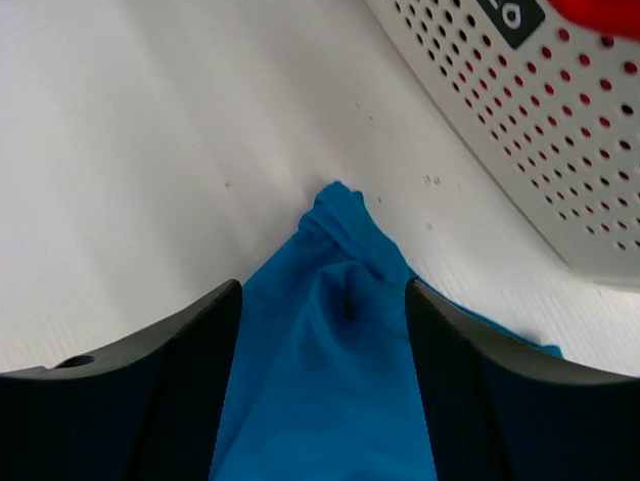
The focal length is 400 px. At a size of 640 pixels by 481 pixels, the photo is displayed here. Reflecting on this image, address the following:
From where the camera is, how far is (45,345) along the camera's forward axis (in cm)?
24.0

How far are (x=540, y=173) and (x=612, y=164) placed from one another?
4.3cm

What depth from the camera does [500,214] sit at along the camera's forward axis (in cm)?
24.3

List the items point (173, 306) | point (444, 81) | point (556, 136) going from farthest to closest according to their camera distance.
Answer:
point (173, 306) > point (444, 81) > point (556, 136)

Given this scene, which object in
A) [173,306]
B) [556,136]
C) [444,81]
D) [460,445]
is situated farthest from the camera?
[173,306]

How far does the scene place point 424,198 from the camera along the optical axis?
0.814 ft

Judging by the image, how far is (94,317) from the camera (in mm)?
242

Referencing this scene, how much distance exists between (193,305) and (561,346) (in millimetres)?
215

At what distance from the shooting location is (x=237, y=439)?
215 millimetres

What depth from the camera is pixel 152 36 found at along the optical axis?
0.873 feet

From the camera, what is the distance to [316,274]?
225mm

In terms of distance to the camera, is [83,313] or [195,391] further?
[83,313]

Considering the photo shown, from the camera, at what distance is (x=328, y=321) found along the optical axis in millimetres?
220

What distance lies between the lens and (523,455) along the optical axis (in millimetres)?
64

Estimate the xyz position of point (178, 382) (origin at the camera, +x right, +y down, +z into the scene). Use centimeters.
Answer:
(-3.2, 3.2, 8.9)

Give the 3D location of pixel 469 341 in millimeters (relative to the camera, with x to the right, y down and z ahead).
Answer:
(34, 23, 89)

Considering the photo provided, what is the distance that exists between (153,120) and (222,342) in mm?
189

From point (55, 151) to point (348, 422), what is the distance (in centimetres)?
24.6

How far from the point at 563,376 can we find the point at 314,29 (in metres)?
0.261

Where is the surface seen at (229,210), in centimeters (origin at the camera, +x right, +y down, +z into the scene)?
(-5.6, -1.9, 24.9)

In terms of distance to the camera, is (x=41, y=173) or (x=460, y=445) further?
(x=41, y=173)

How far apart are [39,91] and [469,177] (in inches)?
11.19

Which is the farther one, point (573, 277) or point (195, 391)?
point (573, 277)
